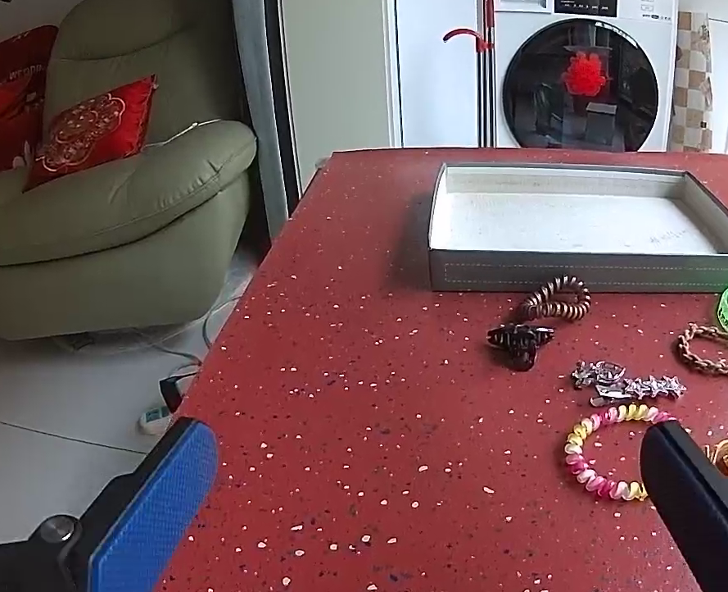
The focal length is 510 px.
The green armchair located at (110, 201) has a depth from the camera of 102.0 centimetres.
The distance between the lens and point (198, 264) is 111.1 centimetres.
Seen from the camera, of point (238, 484) and point (269, 222) the further one is point (269, 222).
